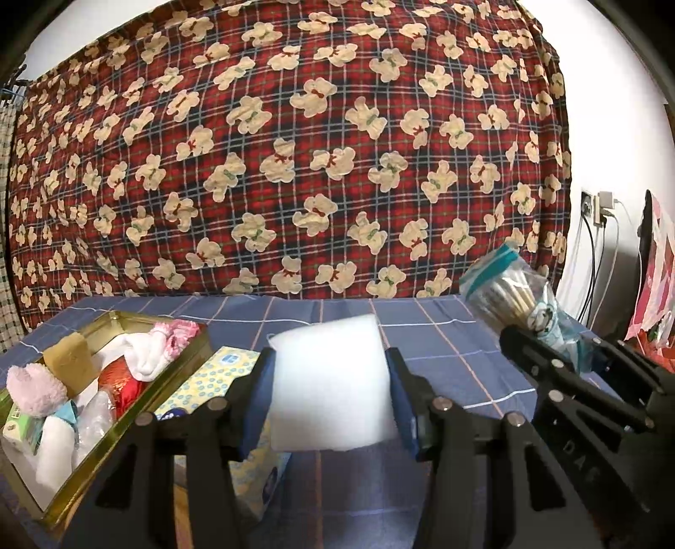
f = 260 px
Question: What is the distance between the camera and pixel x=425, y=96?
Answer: 35.5 centimeters

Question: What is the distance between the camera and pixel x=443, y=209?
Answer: 43.9 centimeters

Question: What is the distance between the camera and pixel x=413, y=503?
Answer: 12.6 centimeters

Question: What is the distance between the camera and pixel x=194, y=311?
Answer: 41.1 centimeters

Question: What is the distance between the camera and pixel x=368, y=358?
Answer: 10.5 centimeters

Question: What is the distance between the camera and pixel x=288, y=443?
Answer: 9.1 centimeters

